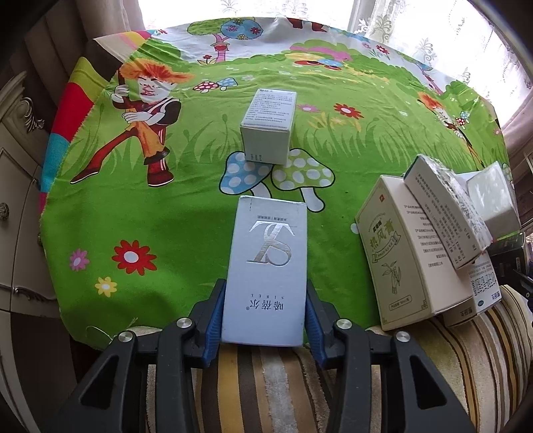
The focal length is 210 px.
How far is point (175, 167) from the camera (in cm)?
17.6
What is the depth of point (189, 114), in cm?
20.9
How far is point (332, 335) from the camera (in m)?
0.072
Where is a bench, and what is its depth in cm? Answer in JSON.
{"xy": [277, 388], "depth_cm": 7.5}
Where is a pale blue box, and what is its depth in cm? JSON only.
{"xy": [266, 266], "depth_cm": 10.6}
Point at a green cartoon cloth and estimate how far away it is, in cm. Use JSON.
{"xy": [173, 233], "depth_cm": 14.9}
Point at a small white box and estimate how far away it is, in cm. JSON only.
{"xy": [266, 130], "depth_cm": 14.4}
